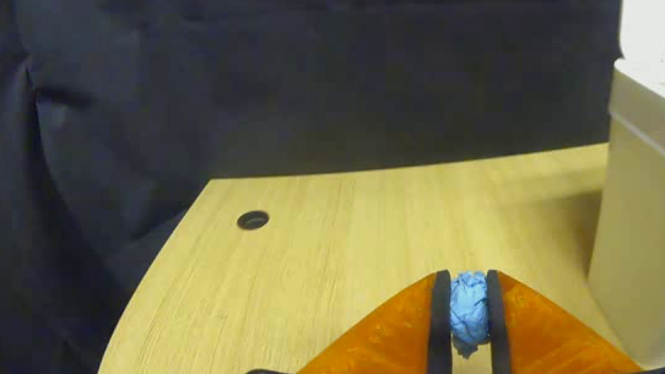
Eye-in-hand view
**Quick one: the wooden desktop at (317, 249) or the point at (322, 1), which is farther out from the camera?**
The wooden desktop at (317, 249)

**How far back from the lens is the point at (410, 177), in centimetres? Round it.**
50 centimetres

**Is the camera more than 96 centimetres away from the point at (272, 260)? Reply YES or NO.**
NO

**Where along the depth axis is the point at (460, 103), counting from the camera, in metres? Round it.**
0.44 metres

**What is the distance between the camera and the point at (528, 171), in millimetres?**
453 millimetres

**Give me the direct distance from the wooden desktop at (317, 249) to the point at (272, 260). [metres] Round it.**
0.05 metres

